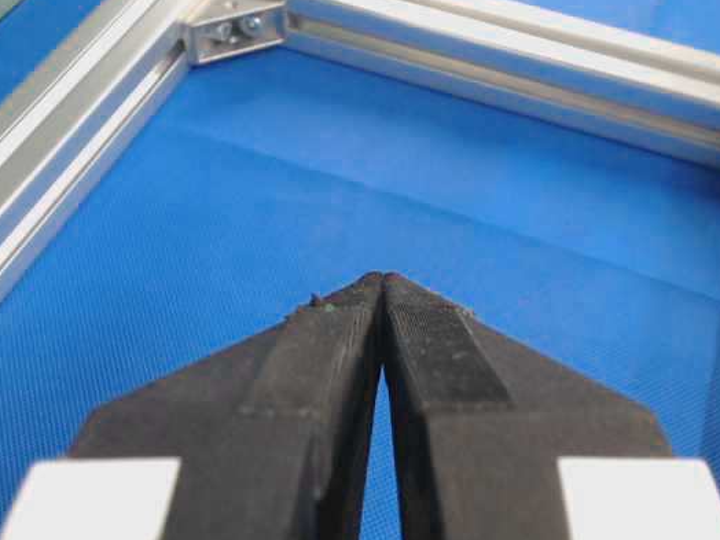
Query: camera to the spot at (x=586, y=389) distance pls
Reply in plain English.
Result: Estimated at 8.5 centimeters.
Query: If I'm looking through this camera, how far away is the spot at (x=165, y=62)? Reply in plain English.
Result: The depth is 33.6 centimeters.
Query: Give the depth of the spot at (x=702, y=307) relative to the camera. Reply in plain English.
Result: Looks like 27.7 centimeters.
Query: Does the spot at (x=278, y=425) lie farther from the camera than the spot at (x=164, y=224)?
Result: No.
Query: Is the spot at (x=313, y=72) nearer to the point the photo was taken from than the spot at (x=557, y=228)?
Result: No.
